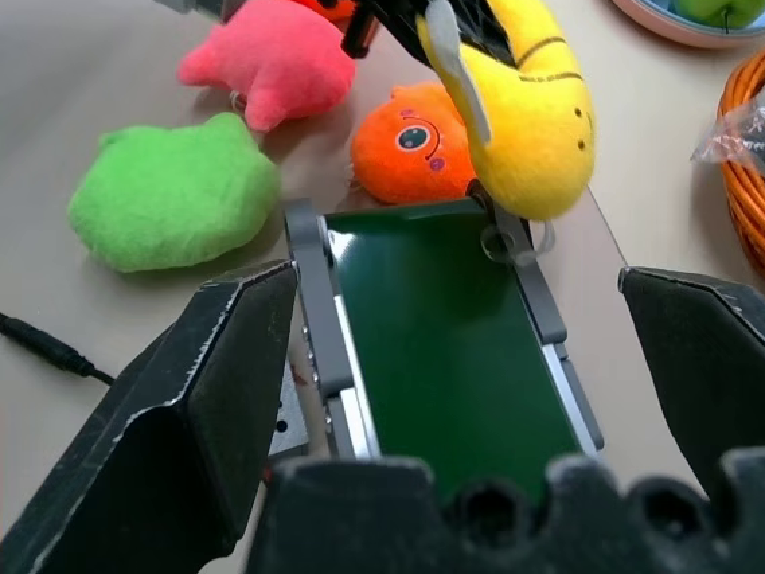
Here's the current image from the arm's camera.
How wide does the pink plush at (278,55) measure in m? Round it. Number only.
0.08

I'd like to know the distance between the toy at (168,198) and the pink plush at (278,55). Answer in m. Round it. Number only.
0.11

